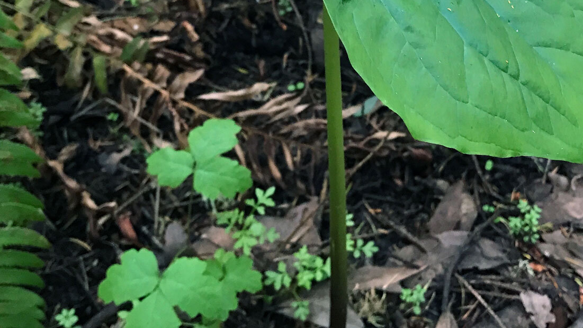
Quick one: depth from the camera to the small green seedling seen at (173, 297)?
Approx. 39.9 cm.
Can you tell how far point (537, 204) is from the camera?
Approx. 50.6 cm.
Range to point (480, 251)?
Approx. 48.6 cm.
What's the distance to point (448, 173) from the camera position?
Approx. 52.5 cm.
